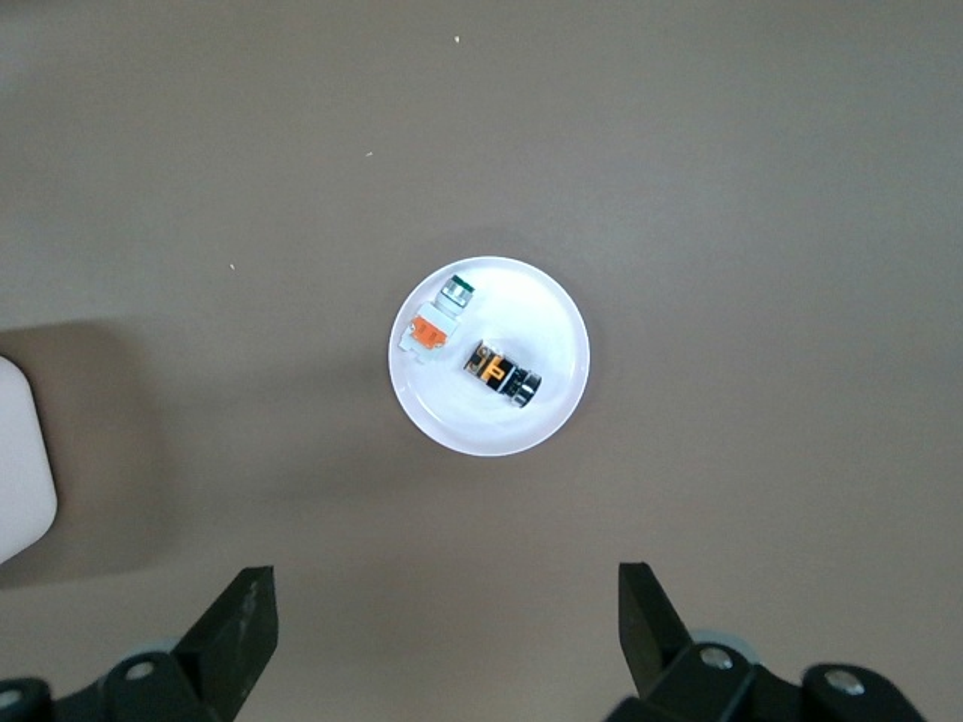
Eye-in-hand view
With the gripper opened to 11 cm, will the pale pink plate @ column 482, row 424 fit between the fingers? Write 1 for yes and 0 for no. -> 0
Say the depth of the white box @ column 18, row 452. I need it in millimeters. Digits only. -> 531
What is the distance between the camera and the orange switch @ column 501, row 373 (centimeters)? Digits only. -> 52
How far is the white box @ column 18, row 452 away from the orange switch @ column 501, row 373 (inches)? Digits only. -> 18
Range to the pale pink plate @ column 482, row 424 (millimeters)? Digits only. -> 557
